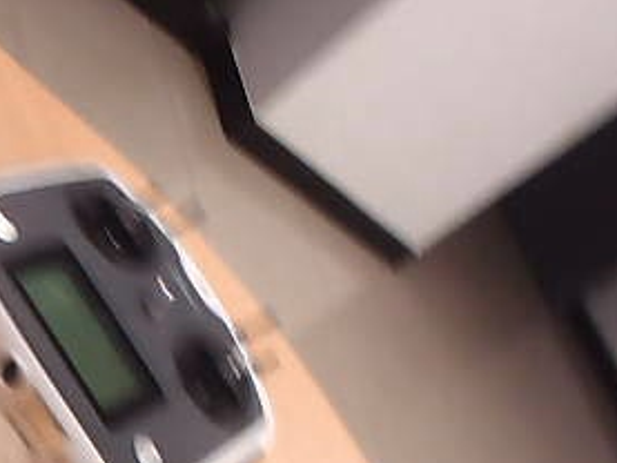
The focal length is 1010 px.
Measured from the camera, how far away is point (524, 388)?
432.3cm

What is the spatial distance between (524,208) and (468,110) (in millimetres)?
2629

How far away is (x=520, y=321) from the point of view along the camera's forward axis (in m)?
4.960

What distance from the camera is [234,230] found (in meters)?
2.905

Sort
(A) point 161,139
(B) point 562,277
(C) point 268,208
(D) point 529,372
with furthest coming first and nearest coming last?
1. (B) point 562,277
2. (D) point 529,372
3. (C) point 268,208
4. (A) point 161,139

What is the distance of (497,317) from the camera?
15.439ft

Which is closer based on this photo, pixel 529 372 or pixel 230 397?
pixel 230 397

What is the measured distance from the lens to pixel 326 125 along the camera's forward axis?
335.6 cm

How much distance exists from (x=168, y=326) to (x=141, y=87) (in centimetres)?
259.1

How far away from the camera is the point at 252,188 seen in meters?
3.219

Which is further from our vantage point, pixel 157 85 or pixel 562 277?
pixel 562 277

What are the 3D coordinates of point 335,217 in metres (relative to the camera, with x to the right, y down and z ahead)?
(0.092, -0.050, 3.615)

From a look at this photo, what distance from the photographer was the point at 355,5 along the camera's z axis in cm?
316.1

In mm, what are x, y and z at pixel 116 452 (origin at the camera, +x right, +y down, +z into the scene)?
(-77, 90, 400)

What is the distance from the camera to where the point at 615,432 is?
510.7cm

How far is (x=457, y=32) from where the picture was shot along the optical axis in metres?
3.197

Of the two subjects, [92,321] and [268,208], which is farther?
[268,208]

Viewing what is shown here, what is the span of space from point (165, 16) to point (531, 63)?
3.869ft

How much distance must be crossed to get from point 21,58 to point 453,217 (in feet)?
5.986

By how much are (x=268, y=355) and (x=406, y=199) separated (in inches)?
118.71

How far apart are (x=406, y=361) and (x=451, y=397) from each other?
0.266 meters

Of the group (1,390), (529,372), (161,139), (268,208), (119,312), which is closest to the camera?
(1,390)

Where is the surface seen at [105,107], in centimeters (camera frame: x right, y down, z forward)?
(-54.0, -33.2, 269.6)
